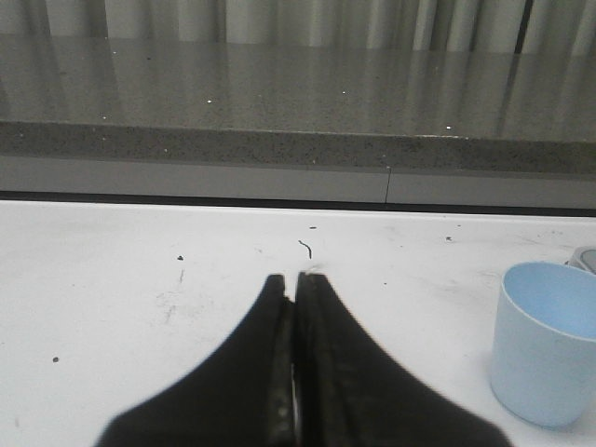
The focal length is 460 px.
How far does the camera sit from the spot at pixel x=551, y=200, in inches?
21.5 in.
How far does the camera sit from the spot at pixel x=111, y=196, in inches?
21.7 in.
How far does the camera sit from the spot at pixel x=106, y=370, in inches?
12.6 in.
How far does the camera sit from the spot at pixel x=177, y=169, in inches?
20.9 in.
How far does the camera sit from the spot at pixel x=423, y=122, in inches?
21.7 in.
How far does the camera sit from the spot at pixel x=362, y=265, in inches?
17.5 in.
